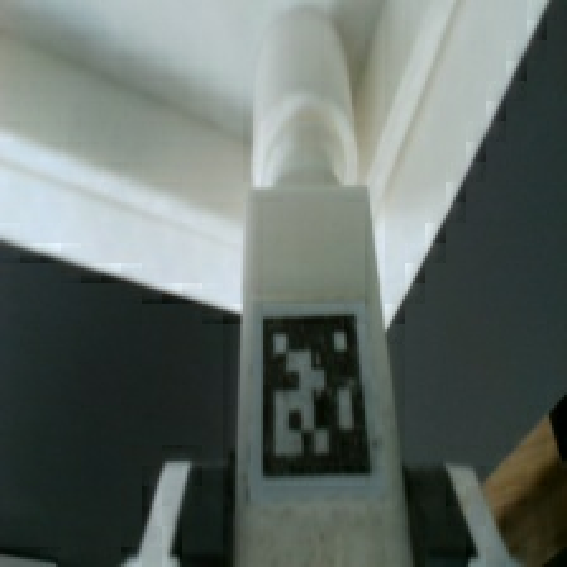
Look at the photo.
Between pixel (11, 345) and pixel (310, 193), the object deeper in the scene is pixel (11, 345).
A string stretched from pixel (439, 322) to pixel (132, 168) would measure 5.9in.
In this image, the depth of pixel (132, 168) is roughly 4.8in.
